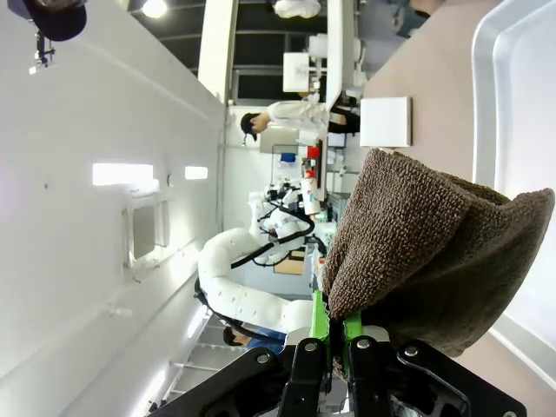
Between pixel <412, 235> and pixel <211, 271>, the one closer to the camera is pixel <412, 235>.
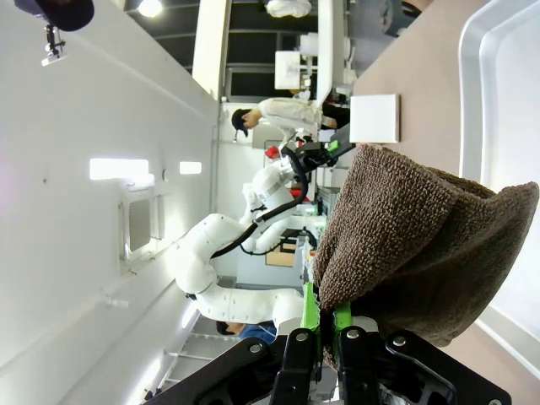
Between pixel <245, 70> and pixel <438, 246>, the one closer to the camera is pixel <438, 246>.
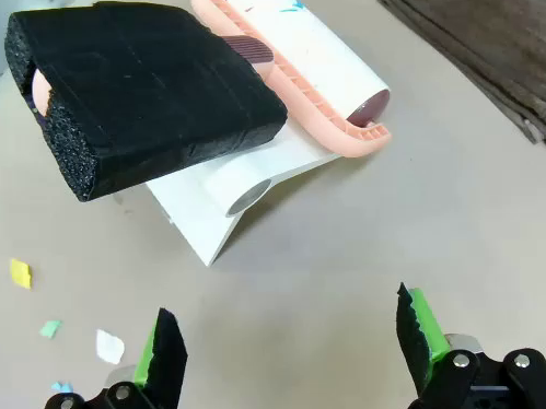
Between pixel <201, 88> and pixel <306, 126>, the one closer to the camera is pixel <201, 88>.
